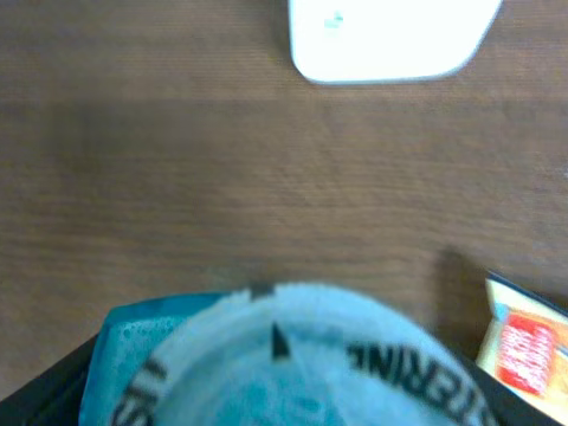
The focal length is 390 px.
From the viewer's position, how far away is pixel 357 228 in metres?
0.203

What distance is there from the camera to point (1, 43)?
235 millimetres

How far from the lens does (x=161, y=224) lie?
0.209m

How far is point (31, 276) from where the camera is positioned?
20.7 centimetres

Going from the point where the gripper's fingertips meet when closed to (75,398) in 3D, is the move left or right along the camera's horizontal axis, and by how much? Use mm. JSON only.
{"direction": "left", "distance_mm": 30}

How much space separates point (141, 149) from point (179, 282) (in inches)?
3.13

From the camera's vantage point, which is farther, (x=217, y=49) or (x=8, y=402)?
(x=217, y=49)

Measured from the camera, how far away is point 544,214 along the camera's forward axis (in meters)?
0.200

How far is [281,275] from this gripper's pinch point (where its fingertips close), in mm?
106

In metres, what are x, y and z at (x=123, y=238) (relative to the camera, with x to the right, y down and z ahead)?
(-0.089, 0.014, 0.208)

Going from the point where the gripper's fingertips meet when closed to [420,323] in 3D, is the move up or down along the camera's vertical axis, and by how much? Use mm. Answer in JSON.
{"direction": "down", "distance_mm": 20}

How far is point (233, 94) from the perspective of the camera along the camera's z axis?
0.722 feet

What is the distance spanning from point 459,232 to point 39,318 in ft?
0.751

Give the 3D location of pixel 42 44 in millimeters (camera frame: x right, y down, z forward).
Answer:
(-153, -107, 233)

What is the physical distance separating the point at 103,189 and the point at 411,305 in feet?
0.584

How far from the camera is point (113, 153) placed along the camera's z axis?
21.8 cm

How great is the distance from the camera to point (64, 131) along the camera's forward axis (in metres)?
0.222

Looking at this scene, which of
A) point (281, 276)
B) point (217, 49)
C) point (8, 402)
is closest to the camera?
point (8, 402)

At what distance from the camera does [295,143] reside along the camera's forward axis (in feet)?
0.699

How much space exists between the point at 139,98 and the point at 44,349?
5.91 inches

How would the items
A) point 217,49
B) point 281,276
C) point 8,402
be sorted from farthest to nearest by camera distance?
point 217,49 > point 281,276 > point 8,402

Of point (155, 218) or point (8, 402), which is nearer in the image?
point (8, 402)

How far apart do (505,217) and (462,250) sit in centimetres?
2.8

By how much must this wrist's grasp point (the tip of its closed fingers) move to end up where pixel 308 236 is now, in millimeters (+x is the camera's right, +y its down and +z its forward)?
(18, -22, 109)

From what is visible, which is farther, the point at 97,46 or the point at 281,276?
the point at 97,46

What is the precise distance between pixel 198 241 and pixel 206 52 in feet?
0.371

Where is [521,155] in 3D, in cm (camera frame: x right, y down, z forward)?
(12.4, -3.0, 20.6)
